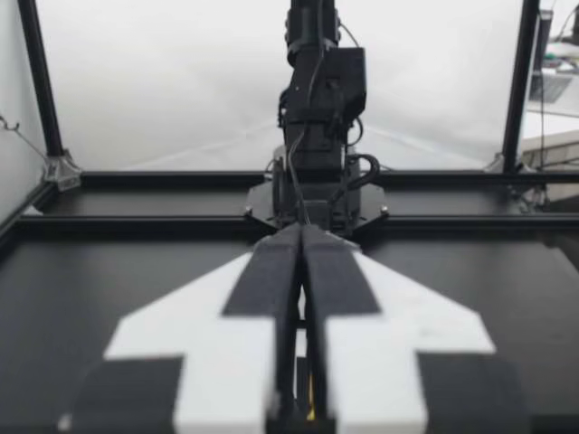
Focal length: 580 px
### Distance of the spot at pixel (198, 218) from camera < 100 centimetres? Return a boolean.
true

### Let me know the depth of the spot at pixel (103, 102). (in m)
Close to 0.932 metres.

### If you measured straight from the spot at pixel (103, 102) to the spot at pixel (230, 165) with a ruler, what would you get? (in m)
Close to 0.232 metres.

